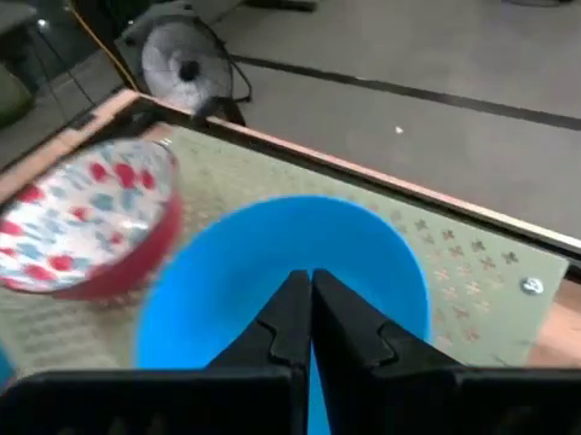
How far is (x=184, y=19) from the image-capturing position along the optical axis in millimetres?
1979

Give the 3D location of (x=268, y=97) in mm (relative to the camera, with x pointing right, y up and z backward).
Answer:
(-134, 709, -2301)

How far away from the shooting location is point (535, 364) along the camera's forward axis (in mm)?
287

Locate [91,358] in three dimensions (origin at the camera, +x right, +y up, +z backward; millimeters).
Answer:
(-117, -83, -223)

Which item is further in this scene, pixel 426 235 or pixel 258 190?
pixel 258 190

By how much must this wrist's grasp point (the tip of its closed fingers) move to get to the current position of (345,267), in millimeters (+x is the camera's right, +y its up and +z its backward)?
(20, -5, -79)

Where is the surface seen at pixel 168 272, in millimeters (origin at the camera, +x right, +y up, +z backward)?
(-57, -26, -181)

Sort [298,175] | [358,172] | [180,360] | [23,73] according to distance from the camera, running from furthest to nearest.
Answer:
[23,73] → [358,172] → [298,175] → [180,360]

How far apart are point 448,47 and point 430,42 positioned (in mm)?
121

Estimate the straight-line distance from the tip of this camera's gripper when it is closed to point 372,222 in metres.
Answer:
0.072

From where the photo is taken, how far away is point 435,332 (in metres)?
0.184

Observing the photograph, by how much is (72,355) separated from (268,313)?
208mm

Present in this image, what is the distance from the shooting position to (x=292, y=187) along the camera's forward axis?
275 mm

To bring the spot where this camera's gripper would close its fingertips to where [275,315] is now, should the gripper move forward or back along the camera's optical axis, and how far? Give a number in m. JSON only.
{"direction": "back", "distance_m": 0.034}

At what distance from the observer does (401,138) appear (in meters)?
1.803

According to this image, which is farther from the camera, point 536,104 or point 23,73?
point 23,73

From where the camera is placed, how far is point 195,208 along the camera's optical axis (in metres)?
0.289

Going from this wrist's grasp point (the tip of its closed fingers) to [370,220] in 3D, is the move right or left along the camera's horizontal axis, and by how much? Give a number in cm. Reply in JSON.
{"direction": "right", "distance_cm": 2.9}

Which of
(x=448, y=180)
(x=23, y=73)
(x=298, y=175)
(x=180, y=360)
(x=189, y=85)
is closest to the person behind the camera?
(x=180, y=360)

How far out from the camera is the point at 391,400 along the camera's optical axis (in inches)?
1.99

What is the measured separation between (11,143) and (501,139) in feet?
10.642

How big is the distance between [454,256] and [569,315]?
16.8cm

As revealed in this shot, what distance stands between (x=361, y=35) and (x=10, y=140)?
8.862ft

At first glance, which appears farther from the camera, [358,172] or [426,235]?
[358,172]

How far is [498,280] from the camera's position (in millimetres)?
193

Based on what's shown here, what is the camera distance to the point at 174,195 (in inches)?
9.26

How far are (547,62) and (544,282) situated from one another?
2194 mm
